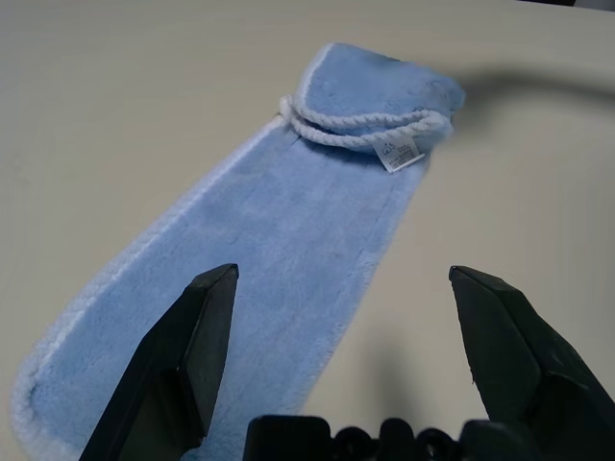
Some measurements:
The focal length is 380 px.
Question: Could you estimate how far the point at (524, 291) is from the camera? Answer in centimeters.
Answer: The point at (524, 291) sits about 17.7 centimeters away.

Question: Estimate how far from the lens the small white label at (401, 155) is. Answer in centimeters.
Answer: I'd estimate 22.4 centimeters.

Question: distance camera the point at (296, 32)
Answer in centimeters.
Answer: The camera is 37.8 centimeters from the point at (296, 32).

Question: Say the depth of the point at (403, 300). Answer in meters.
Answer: It's 0.172 meters away.

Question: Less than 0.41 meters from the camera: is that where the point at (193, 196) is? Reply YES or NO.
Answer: YES.

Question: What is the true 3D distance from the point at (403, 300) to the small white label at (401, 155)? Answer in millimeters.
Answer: Estimated: 93 millimeters.

